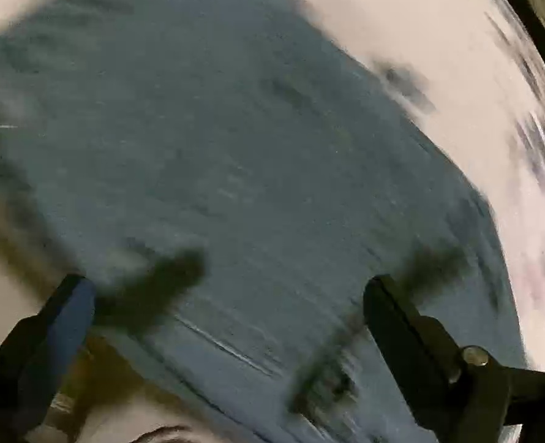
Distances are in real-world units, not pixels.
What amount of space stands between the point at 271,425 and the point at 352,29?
245 mm

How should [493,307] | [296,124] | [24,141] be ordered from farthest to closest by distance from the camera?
[493,307]
[296,124]
[24,141]

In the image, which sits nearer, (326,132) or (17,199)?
(17,199)

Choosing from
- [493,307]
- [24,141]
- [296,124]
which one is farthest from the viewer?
[493,307]

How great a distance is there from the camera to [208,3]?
6.86 inches

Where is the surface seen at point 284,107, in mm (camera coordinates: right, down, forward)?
(7, -59, 192)

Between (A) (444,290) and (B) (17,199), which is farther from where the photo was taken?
(A) (444,290)

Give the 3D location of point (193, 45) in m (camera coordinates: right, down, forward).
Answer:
(-0.038, -0.088, 0.171)

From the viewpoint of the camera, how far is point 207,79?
0.17 m

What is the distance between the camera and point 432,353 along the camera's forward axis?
0.08 meters

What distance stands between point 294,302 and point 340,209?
0.184 ft

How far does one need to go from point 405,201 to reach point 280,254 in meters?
0.09

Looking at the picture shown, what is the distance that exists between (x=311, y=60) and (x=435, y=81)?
111 millimetres

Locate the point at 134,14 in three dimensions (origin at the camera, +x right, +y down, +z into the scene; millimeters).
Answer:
(-67, -102, 158)

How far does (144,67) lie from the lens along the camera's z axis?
6.32 inches

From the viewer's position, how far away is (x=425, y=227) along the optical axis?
0.23m

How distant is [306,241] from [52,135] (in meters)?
0.14

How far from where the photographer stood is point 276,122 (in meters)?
0.19

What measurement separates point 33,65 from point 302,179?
14.7 cm

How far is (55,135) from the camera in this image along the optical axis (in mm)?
143

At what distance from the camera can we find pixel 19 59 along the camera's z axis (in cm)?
13.6

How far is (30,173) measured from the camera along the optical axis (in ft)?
0.46
